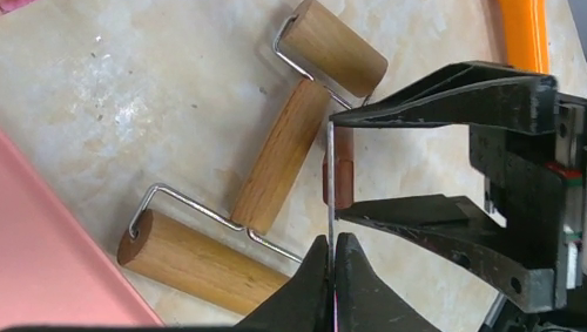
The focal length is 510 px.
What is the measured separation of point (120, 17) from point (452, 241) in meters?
0.192

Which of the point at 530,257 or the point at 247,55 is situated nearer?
the point at 530,257

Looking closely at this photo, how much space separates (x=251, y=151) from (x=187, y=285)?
86 millimetres

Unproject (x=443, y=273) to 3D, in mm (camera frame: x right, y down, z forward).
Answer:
(125, 90, 411)

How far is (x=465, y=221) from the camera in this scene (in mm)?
256

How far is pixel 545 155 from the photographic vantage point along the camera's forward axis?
0.212 meters

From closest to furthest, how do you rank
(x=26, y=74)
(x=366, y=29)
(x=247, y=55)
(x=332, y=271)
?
(x=332, y=271) → (x=26, y=74) → (x=247, y=55) → (x=366, y=29)

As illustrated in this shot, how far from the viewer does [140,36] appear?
0.255 m

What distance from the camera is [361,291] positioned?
0.098 meters

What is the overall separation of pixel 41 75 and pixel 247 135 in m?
0.106

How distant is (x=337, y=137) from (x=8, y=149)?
6.18 inches

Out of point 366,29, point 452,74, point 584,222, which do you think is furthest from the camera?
point 366,29

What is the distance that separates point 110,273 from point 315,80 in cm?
14.8

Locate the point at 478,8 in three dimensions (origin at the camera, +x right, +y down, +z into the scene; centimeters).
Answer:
(15.9, -13.5, 42.6)

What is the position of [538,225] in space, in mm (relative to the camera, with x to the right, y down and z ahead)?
(106, 26, 211)

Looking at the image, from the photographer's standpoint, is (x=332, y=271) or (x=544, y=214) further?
(x=544, y=214)

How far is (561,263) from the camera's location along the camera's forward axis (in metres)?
0.199

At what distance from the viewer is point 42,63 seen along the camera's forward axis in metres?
0.231

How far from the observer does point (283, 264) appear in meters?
0.310

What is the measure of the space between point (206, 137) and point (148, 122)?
0.032 meters

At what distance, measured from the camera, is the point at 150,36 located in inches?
10.18

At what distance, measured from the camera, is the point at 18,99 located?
0.225m
